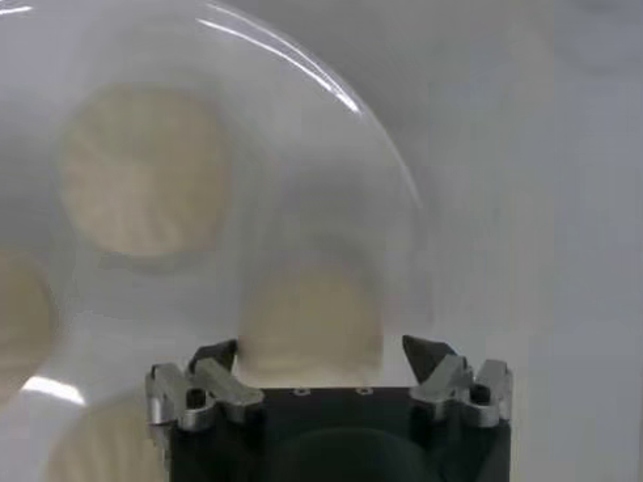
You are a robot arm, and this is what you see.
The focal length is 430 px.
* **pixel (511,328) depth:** 295 mm
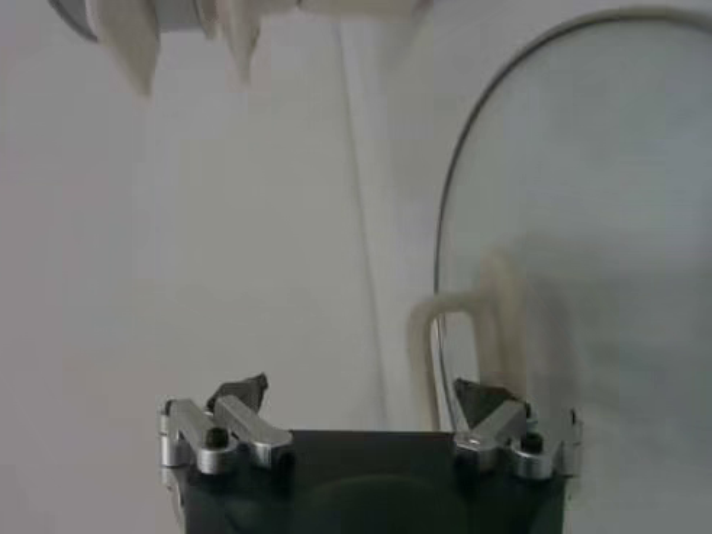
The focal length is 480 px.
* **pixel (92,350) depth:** 543 mm
